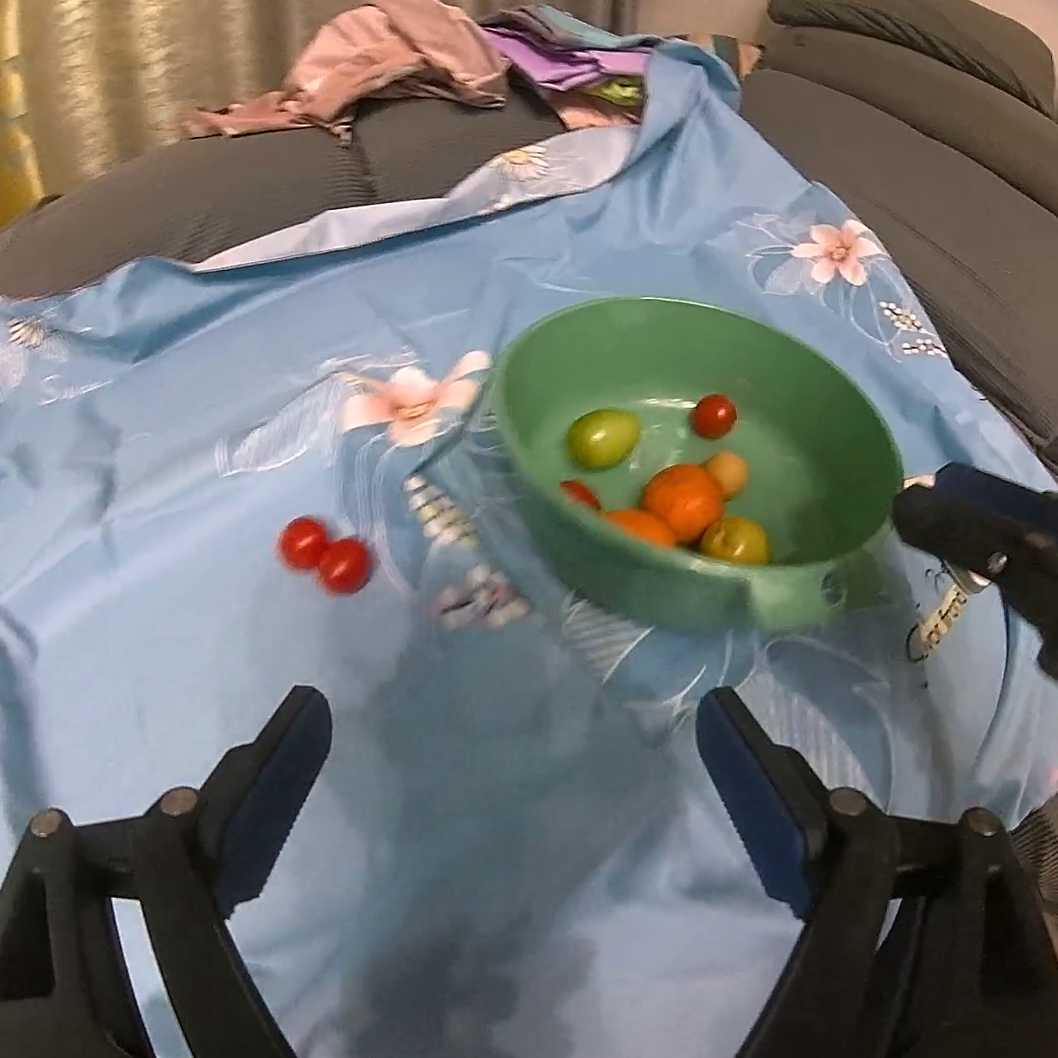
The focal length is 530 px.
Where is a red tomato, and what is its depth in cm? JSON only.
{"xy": [344, 567], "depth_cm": 24.0}
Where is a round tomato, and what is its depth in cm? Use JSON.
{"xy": [306, 536], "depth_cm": 24.5}
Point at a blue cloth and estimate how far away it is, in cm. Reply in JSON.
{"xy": [516, 899], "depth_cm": 15.6}
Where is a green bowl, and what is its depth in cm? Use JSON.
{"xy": [820, 451], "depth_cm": 27.4}
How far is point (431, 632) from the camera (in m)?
0.23
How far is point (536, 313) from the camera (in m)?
0.41
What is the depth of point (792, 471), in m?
0.29
